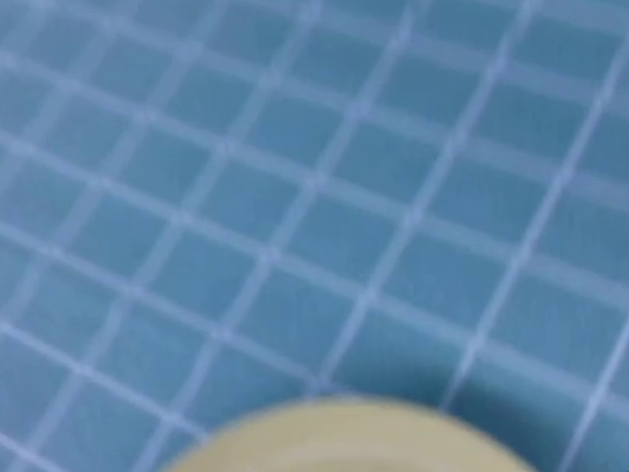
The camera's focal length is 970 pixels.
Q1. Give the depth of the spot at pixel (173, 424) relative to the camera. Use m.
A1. about 0.368 m

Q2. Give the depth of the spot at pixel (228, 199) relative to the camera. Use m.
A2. about 0.410 m

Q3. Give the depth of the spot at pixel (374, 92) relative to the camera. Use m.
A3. about 0.418 m

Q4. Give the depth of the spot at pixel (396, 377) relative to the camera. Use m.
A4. about 0.357 m

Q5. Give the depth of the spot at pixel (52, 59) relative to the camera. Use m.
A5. about 0.469 m

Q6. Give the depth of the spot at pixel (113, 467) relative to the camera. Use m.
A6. about 0.365 m

